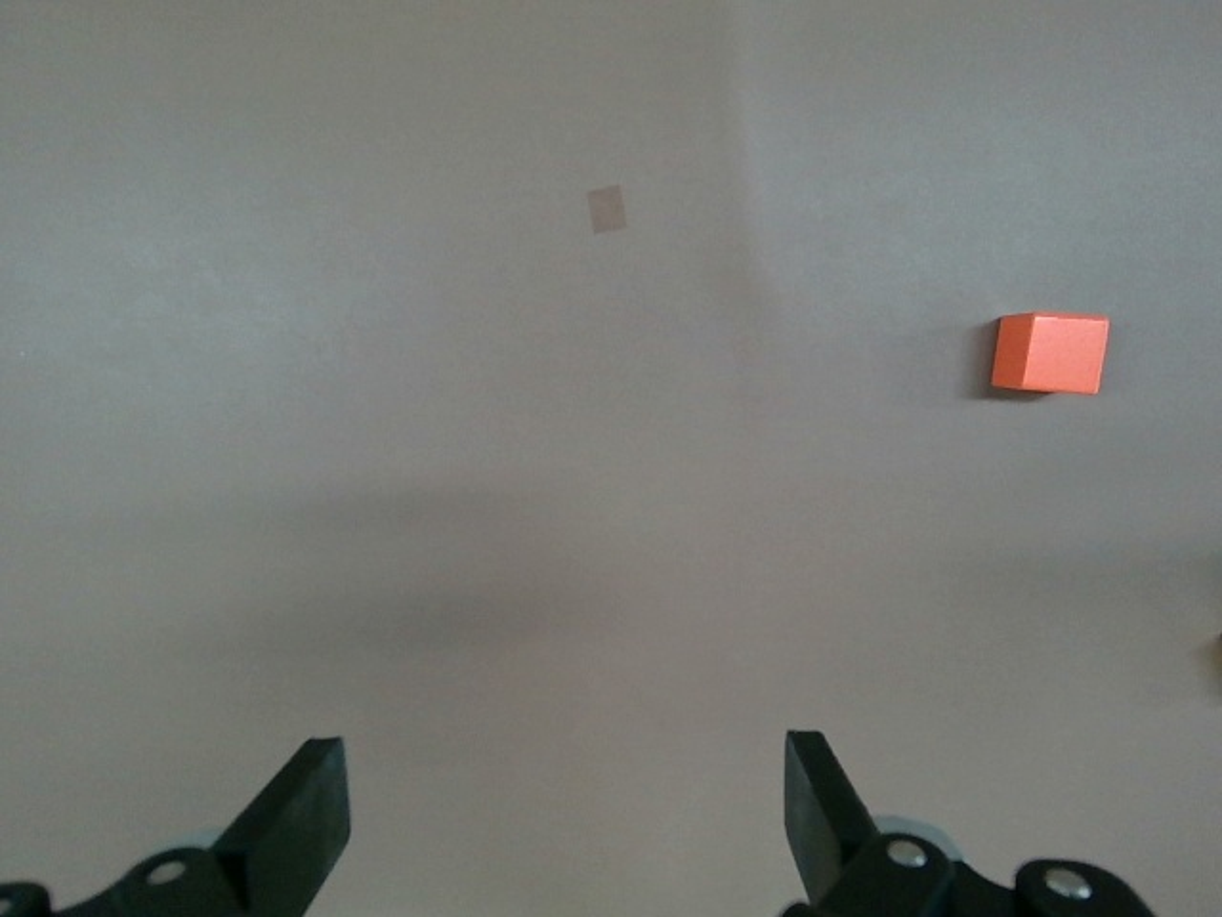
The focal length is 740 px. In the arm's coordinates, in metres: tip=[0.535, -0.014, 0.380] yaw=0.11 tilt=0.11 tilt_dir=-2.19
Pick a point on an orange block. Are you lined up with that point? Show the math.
Orange block: pixel (1051, 352)
Where the gripper would land: (641, 463)
Gap right in the image ≈ 0.266 m
Gap up in the image ≈ 0.077 m
Image right, in the arm's axes = (cos(yaw), sin(yaw)) = (cos(0.11), sin(0.11)) = (0.994, 0.110)
Image up, in the arm's axes = (-sin(yaw), cos(yaw)) = (-0.110, 0.994)
Move = gap right · image right + gap up · image up = 0.266 · (0.994, 0.110) + 0.077 · (-0.110, 0.994) = (0.256, 0.106) m
Target = tip + move = (0.535, -0.014) + (0.256, 0.106) = (0.791, 0.092) m
Length of the move = √(0.256² + 0.106²) = 0.277 m
Lined up (within 0.02 m)? 0.277 ≥ 0.02, so no
